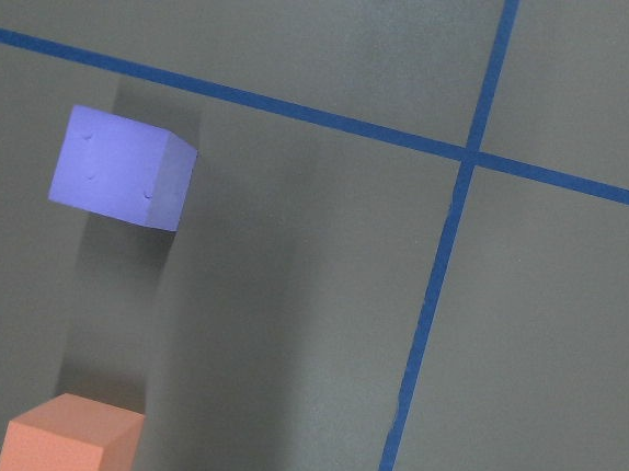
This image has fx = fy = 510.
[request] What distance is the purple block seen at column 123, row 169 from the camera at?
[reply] roughly 304 mm
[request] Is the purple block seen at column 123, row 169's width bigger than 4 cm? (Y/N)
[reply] Y
